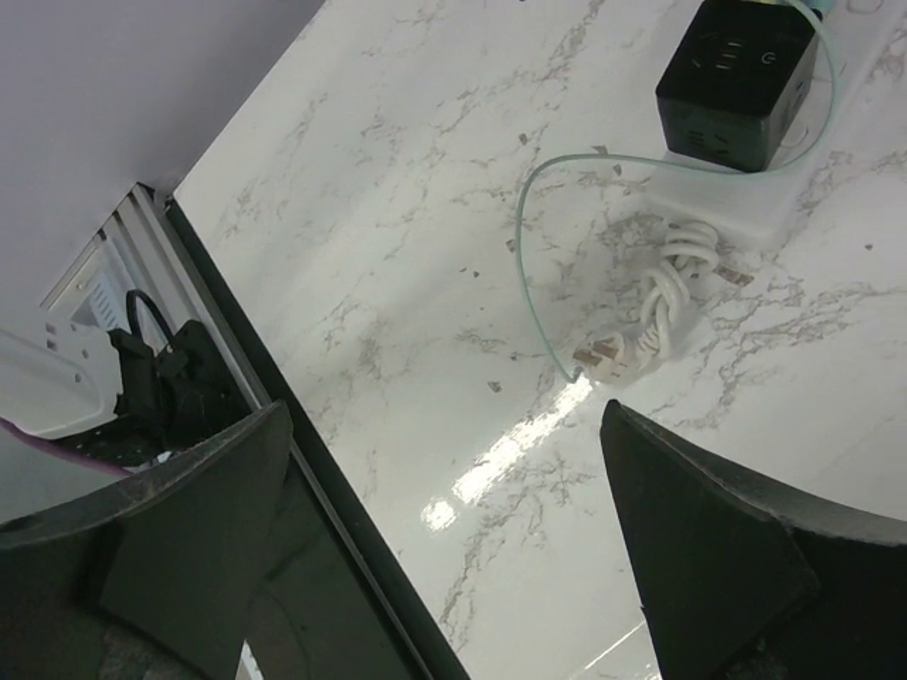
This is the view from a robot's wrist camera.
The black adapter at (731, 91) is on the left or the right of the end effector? Looks like right.
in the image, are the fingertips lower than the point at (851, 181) Yes.
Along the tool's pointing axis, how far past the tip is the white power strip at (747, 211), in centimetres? About 17.7 cm, forward only.
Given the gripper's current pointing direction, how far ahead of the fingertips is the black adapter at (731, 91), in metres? About 0.185 m along the axis.
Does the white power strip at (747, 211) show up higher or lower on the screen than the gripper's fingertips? In the 2D image, the white power strip at (747, 211) appears higher than the gripper's fingertips.
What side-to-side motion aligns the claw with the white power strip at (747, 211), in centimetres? From here, 17.2 cm to the right.
